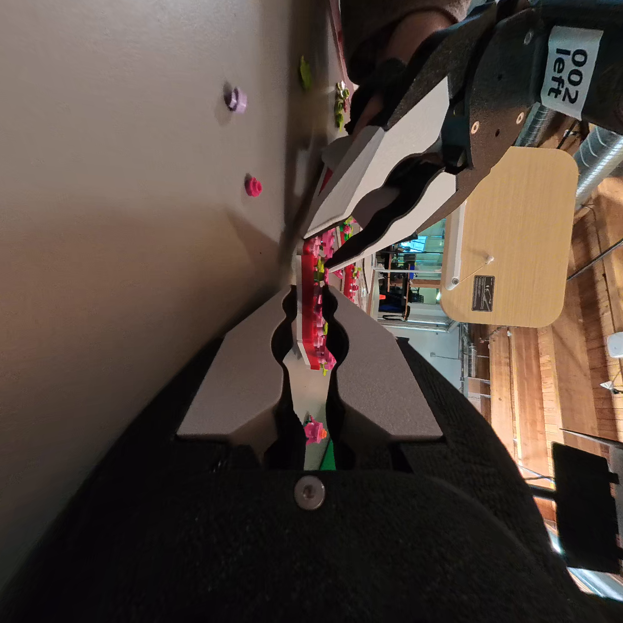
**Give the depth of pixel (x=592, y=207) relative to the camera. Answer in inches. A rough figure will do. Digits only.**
148

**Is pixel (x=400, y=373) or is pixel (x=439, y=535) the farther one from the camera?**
pixel (x=400, y=373)

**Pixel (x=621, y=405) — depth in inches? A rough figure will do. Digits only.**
121

